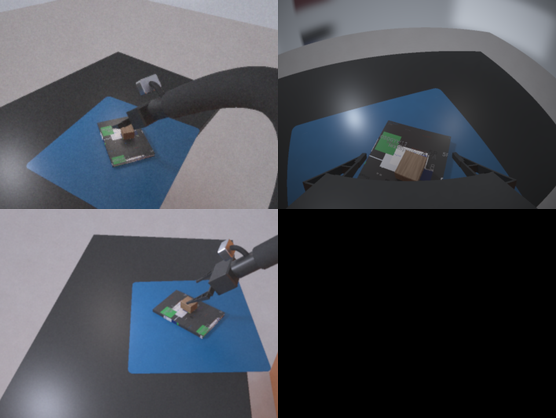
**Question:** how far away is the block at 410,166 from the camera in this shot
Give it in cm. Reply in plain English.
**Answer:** Measured from the camera, the block at 410,166 is 18.6 cm away.

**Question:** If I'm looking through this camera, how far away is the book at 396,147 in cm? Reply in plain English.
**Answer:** Seen from the camera, the book at 396,147 lies at a depth of 23.6 cm.

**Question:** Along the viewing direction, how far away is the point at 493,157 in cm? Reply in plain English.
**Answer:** The depth of the point at 493,157 is 23.6 cm.

